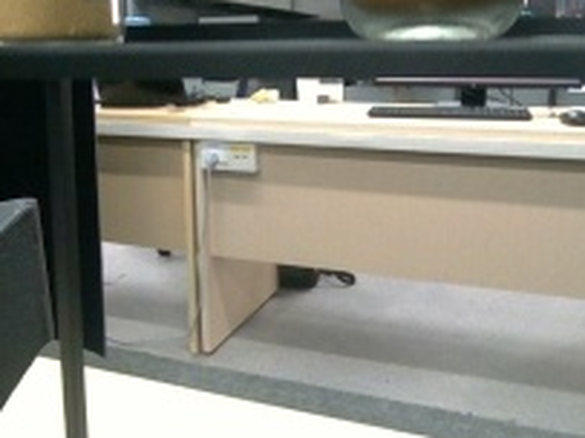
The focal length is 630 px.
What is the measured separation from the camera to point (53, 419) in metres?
0.449

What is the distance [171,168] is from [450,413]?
3.084 feet

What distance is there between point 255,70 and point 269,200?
51.51 inches

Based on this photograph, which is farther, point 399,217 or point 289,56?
point 399,217

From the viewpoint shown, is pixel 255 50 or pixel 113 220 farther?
pixel 113 220

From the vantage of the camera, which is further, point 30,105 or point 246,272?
point 246,272

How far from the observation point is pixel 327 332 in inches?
81.32

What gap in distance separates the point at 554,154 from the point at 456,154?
7.70 inches

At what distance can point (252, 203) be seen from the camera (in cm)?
152.0

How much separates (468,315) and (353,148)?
1.052m

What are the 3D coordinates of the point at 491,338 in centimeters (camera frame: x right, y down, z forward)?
(63.4, 37.9, 203.6)

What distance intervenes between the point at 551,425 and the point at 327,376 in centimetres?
58.9

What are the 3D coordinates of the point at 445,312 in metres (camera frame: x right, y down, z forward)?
(0.534, 0.325, 2.228)

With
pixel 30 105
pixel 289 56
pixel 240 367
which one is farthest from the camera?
pixel 240 367

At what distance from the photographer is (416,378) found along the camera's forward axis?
180.4cm

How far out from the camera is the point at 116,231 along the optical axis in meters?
1.639

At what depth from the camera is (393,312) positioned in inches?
87.54

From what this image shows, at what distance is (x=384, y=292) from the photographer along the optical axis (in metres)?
2.397

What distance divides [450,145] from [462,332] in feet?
3.099

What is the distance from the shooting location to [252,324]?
2.128 m

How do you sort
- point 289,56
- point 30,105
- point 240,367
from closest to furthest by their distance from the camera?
point 289,56 → point 30,105 → point 240,367

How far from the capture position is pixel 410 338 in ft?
6.676

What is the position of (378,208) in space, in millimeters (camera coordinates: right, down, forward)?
(196, -24, 1433)
